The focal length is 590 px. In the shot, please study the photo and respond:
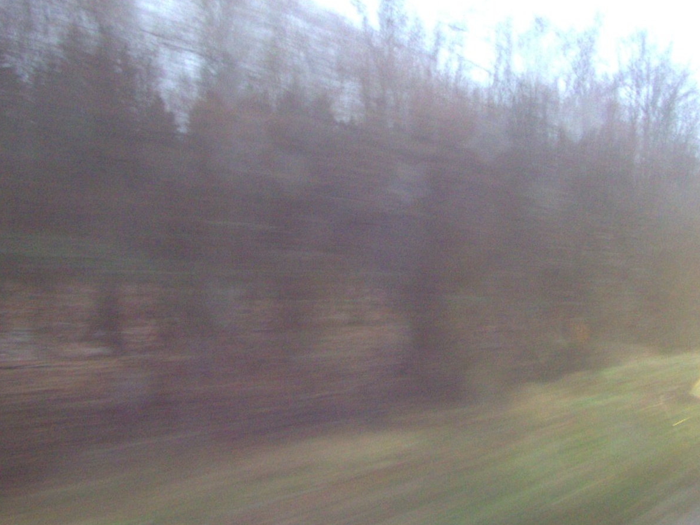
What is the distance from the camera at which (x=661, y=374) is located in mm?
10591

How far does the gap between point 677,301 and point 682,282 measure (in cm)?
63

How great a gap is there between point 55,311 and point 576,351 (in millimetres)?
10950

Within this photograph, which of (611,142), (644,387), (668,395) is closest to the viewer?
(668,395)

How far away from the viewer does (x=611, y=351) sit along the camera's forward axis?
12.6 m

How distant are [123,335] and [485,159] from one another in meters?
7.65

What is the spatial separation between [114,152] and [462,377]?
6580mm

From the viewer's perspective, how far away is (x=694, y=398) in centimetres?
858

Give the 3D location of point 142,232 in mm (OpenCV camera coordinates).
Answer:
(-1972, -268, 5497)

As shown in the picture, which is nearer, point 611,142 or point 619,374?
point 619,374

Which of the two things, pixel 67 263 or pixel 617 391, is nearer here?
pixel 67 263

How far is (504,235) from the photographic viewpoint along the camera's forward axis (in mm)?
11783

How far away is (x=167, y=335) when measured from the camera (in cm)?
671

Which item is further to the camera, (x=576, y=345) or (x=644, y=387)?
(x=576, y=345)

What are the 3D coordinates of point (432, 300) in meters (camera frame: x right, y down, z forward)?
(1.45, 0.67, 10.48)

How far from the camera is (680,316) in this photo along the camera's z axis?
55.7 ft

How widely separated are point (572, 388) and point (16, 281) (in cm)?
817

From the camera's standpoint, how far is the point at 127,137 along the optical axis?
691 cm

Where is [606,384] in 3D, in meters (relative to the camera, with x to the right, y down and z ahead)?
(4.22, 1.95, 9.81)

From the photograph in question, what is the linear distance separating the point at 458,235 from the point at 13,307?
828 centimetres

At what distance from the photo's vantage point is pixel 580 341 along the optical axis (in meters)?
13.1

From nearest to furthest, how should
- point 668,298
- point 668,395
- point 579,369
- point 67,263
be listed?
point 67,263 < point 668,395 < point 579,369 < point 668,298

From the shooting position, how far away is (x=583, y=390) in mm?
9627
